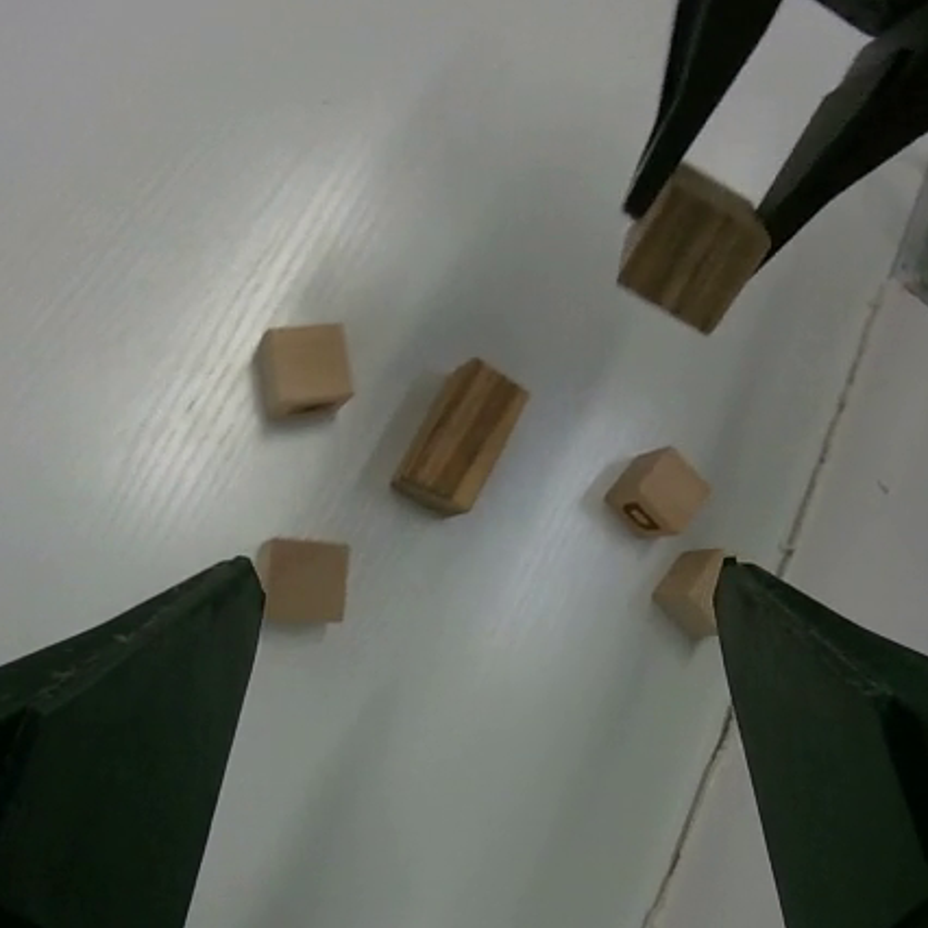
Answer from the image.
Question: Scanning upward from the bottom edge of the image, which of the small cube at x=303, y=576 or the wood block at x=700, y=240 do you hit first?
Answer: The small cube

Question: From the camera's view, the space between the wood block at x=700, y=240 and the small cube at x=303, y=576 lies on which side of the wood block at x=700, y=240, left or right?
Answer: Left

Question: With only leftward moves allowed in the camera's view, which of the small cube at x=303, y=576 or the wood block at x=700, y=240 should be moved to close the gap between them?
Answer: The wood block

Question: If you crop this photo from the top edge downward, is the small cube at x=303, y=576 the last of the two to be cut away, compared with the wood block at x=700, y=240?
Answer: Yes

